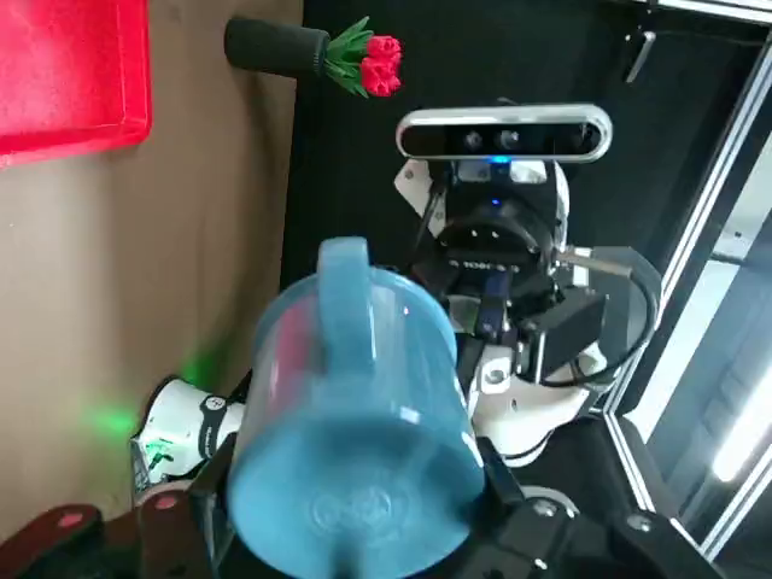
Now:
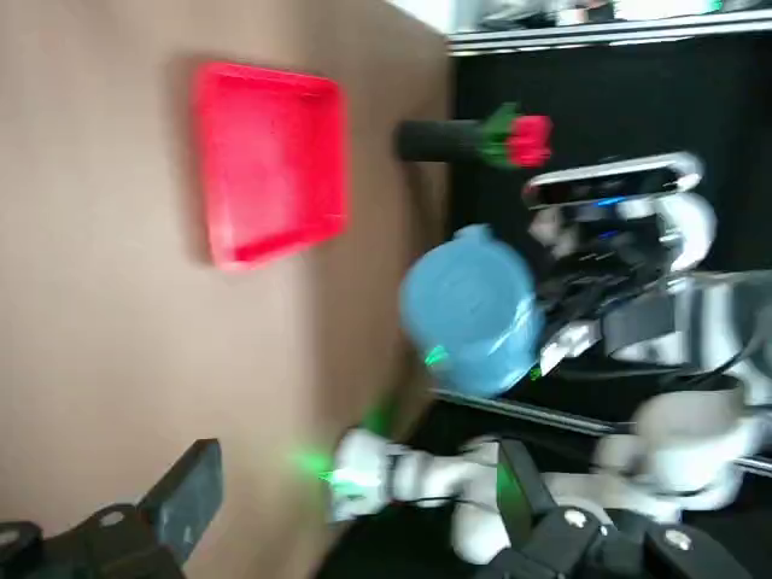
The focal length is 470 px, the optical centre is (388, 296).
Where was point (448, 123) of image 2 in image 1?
[290, 29]
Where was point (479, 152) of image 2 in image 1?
[327, 70]
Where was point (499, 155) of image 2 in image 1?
[350, 77]
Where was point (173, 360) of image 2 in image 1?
out of view
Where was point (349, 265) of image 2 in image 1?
[161, 188]
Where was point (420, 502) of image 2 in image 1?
hidden
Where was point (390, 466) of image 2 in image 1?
[212, 421]
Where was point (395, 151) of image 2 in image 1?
[227, 53]
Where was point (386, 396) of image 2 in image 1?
[214, 342]
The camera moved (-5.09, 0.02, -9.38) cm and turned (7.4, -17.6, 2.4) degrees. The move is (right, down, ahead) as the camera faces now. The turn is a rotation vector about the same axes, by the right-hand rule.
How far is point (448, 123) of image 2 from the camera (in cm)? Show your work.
In image 1: (290, 29)
Lens distortion: small
Corrected for the turn = (290, 29) rotated by (-7.4, 17.6, -2.4) degrees = (429, 109)
Disparity in x = 429 − 448 = -19 px
Pixels from centre = 429 − 388 = 41 px
Depth = (focal length × move right − pixels from centre × move ahead) ÷ disparity = (470 × (-5.09) − 41 × (-9.38)) ÷ (-19) = (-2392.3 − (-384.58)) ÷ (-19) = -2007.72 ÷ (-19) = 105.7 cm
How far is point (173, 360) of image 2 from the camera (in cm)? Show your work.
In image 1: out of view, so can't triangulate
Depth by eye ≈ 60.1 cm
